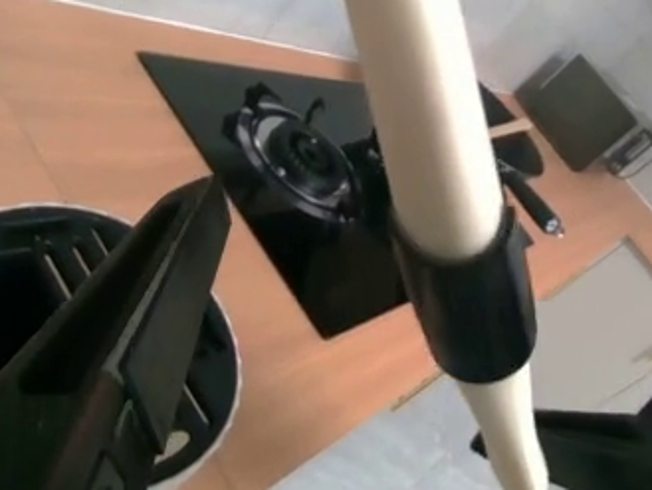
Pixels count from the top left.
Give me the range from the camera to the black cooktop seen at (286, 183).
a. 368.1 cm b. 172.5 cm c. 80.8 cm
c
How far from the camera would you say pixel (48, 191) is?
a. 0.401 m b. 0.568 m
b
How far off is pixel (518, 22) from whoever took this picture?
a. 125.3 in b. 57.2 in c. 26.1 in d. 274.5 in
b
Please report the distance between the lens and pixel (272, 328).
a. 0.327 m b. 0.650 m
b
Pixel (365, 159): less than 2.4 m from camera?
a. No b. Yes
b
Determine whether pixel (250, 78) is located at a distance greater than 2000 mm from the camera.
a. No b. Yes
a
